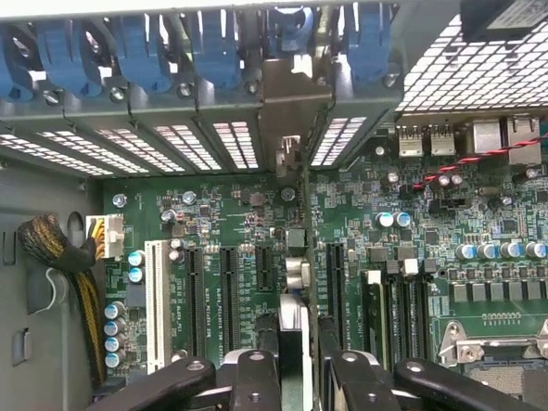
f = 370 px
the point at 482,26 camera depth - 8.6 cm.
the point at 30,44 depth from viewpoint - 10.3 cm.
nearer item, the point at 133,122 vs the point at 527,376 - The point at 133,122.
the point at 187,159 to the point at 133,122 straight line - 5.8 cm.
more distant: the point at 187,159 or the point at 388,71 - The point at 187,159.
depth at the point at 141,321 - 21.0 cm.
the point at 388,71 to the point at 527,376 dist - 20.1 cm.
